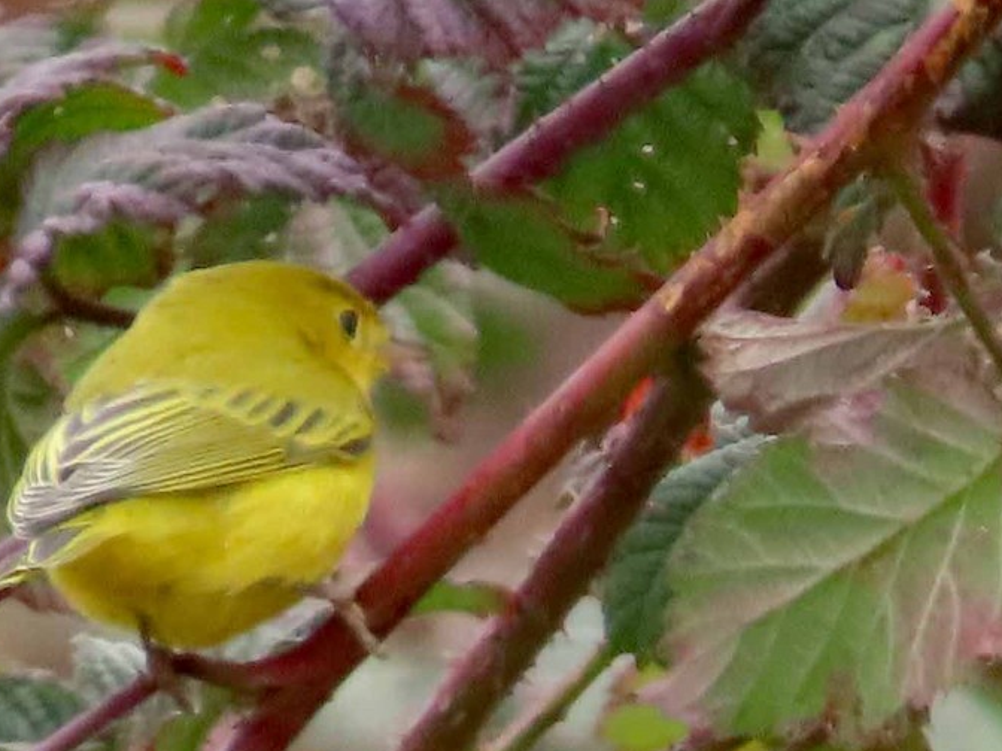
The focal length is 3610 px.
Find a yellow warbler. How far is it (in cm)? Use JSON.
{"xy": [208, 456], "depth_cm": 60.1}
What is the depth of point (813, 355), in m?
0.414
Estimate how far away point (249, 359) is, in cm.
62.0
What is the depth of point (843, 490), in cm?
41.0
